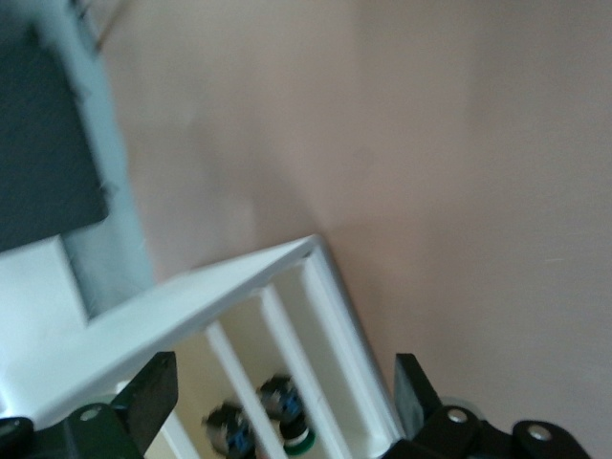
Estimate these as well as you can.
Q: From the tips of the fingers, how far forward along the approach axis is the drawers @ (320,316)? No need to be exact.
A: Approx. 26 centimetres.
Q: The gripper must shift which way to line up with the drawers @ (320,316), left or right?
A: Right.
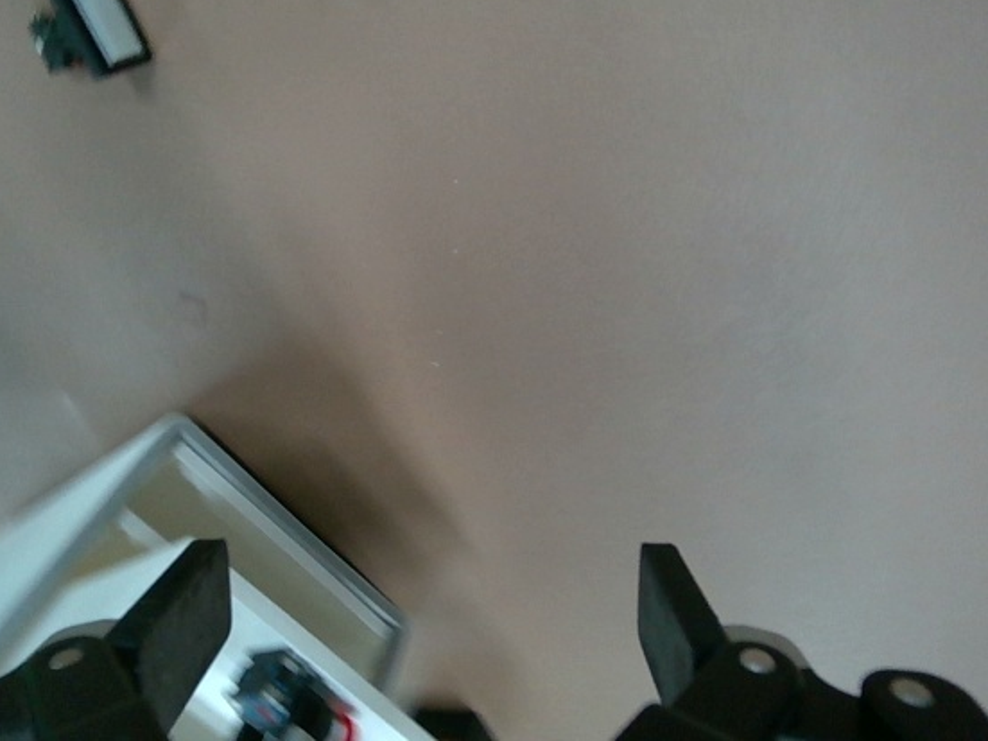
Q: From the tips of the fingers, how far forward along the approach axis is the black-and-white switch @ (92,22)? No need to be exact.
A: Approx. 21 centimetres.
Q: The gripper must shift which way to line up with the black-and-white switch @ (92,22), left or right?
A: Left.
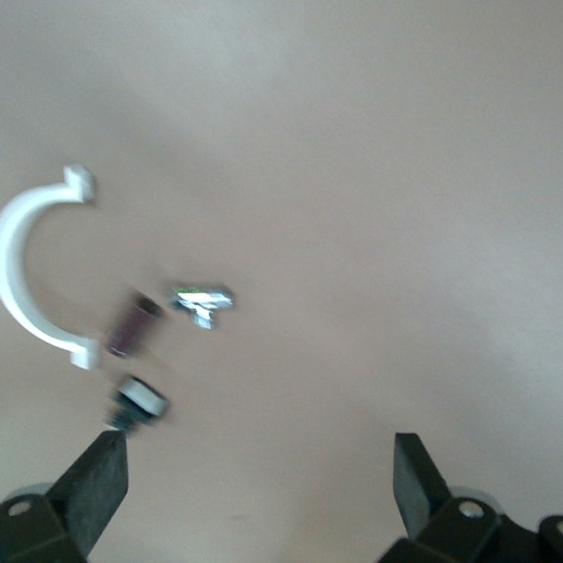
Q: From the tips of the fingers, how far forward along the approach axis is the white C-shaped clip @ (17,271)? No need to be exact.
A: Approx. 31 centimetres.
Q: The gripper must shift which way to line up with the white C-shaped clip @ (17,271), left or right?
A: Left.
